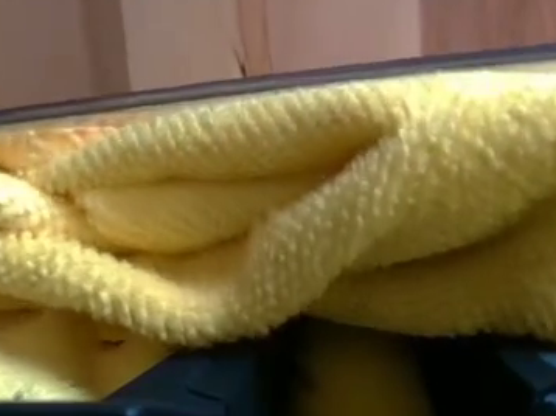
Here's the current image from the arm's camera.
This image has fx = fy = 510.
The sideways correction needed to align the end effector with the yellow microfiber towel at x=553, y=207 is 2 centimetres right.
